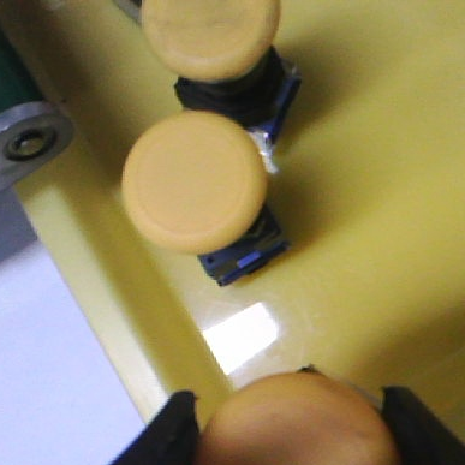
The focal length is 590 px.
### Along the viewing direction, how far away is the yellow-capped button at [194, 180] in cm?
15.7 centimeters.

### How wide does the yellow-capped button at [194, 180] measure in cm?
3.8 centimeters.

